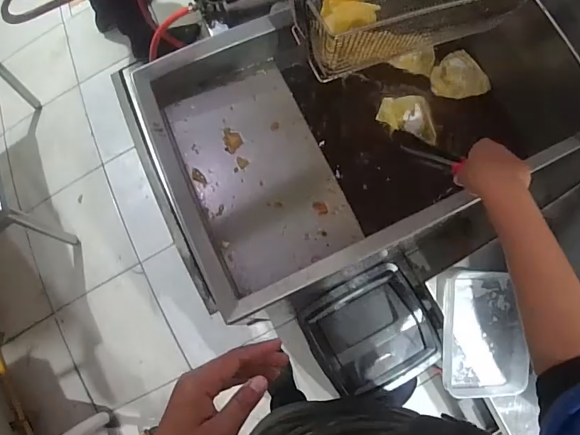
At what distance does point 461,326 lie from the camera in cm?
80.3

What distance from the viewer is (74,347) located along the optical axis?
56.94 inches

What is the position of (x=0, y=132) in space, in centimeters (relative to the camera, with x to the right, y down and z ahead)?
(-134.5, -38.8, 165.6)

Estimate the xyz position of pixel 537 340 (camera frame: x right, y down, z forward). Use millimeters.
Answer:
(234, 119, 357)

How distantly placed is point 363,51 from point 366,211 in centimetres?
27.2

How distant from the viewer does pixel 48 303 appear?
1.484 meters

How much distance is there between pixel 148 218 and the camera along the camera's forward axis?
1.527 metres

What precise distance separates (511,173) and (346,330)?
585 millimetres

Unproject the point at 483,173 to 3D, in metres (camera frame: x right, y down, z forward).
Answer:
(0.209, -0.049, 0.442)

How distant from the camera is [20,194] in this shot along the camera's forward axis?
1.642 metres

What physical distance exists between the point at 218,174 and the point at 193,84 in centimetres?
18.5

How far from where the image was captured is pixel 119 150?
5.229 feet

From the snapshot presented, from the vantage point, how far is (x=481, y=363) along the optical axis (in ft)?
2.587

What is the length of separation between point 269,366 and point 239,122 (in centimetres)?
44.7

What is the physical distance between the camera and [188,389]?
29.9 cm

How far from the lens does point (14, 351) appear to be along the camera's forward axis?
1.422 meters
